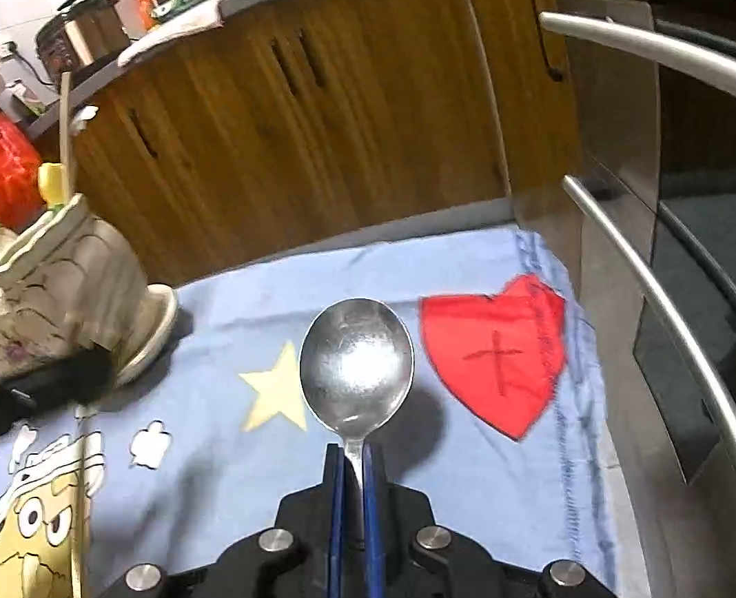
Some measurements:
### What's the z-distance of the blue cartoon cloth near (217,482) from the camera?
Looking through the camera, the blue cartoon cloth near (217,482) is about 170 millimeters away.

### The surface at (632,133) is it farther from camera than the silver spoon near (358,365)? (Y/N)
Y

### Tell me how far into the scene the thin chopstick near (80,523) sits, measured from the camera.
Looking through the camera, the thin chopstick near (80,523) is about 166 millimeters away.

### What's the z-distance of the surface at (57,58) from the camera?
The surface at (57,58) is at a depth of 806 millimeters.

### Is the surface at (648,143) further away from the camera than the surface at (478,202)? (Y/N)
N

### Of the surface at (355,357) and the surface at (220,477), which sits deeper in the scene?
Of the surface at (355,357) and the surface at (220,477), the one sitting further away is the surface at (220,477).

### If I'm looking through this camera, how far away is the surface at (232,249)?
The image puts the surface at (232,249) at a depth of 1190 millimeters.

